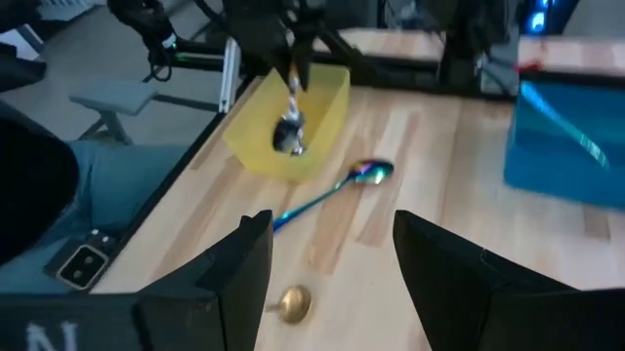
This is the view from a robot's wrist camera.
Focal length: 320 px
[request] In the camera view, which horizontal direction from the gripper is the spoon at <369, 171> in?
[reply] Right.
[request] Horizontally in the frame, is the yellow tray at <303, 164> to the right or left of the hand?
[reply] Left.
